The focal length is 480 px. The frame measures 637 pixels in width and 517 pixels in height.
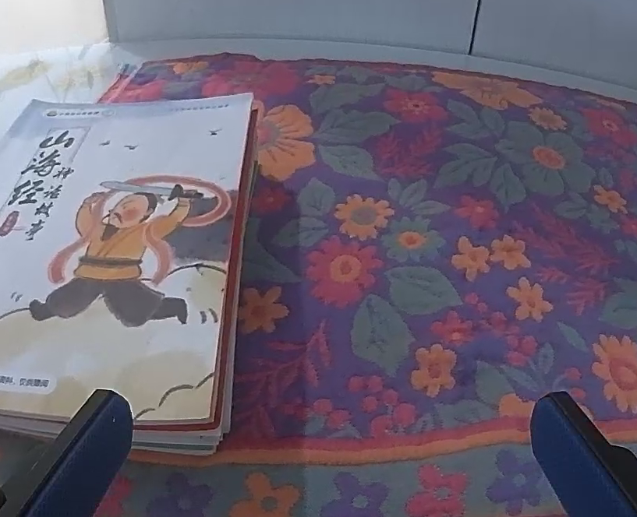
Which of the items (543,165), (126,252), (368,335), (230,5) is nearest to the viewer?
(126,252)

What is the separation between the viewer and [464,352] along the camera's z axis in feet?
0.81

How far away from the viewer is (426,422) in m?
0.22

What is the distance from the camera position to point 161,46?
1.844 feet

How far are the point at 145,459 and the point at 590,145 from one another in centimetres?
45.2

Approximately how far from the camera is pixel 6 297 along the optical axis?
182 mm

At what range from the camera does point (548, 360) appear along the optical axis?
242 millimetres

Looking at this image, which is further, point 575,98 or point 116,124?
point 575,98

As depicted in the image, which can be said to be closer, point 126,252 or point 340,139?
point 126,252

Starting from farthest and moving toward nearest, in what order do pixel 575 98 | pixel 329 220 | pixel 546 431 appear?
pixel 575 98 > pixel 329 220 > pixel 546 431

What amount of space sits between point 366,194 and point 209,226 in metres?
0.15

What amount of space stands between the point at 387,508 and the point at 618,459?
13.5 cm

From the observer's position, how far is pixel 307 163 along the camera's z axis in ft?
1.18

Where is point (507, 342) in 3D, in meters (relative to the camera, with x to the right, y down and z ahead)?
(0.105, 0.047, 0.250)

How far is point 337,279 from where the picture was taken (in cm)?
28.0

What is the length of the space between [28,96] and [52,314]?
0.45 m

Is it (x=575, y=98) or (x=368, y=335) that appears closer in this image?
(x=368, y=335)

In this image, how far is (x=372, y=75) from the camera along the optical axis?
0.48 metres

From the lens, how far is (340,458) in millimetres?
203

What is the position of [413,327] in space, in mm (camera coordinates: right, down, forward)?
(52, 38, 257)

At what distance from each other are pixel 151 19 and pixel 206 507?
1.988 ft

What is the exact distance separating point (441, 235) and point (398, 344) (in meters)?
0.09

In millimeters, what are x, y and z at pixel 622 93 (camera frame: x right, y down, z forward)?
(413, -225, 530)
